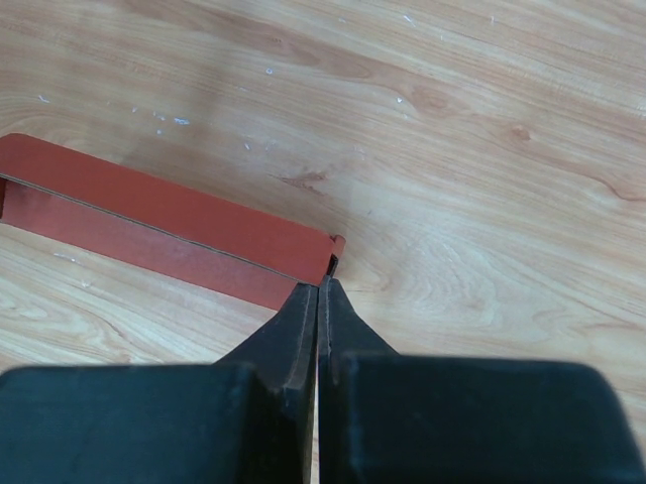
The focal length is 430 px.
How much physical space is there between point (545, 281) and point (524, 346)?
3.6 cm

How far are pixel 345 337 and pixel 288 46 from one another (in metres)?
0.178

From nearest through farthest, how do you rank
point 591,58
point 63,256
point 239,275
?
1. point 239,275
2. point 591,58
3. point 63,256

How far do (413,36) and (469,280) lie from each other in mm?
128

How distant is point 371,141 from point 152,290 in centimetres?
14.5

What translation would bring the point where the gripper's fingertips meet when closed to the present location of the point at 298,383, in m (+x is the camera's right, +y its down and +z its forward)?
(0.004, 0.005, -0.083)

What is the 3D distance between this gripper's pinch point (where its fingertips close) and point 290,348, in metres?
0.062

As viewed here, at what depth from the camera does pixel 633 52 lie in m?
0.212

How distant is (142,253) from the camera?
0.525 ft

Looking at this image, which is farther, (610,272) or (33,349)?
(33,349)

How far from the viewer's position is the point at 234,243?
0.138 m

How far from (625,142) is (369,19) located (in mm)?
142

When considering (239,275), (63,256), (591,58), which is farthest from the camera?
(63,256)

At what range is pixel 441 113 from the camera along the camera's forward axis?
0.220 m

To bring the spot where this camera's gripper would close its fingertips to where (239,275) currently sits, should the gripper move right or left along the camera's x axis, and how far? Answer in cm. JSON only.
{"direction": "left", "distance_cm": 2.3}

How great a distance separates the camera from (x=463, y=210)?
0.737ft

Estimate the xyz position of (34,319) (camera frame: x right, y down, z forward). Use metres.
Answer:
(-0.167, 0.045, 0.246)

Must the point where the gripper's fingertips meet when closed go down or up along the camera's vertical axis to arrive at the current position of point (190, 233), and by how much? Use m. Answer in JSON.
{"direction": "up", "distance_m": 0.020}

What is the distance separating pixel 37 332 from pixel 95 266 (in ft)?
0.177

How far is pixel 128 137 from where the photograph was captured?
232 millimetres

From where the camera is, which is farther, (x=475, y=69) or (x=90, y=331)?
(x=90, y=331)

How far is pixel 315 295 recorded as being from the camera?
125mm

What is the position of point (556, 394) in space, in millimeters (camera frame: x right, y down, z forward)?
(18, 11, 33)

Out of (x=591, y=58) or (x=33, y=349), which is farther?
(x=33, y=349)

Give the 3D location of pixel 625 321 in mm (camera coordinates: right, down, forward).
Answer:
(157, 41, 225)

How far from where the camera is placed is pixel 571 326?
22.7 cm

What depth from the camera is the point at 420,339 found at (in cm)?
23.3
